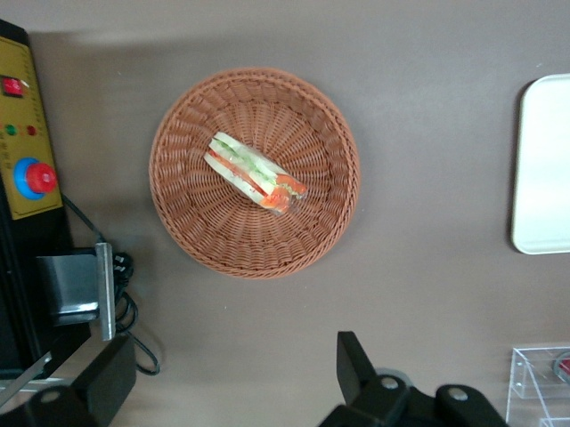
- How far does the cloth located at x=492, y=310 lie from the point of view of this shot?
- I don't see the cloth anywhere in the frame.
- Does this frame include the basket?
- yes
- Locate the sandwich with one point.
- x=254, y=171
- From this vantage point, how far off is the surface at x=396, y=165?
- 52.6 cm
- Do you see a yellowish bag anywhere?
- no
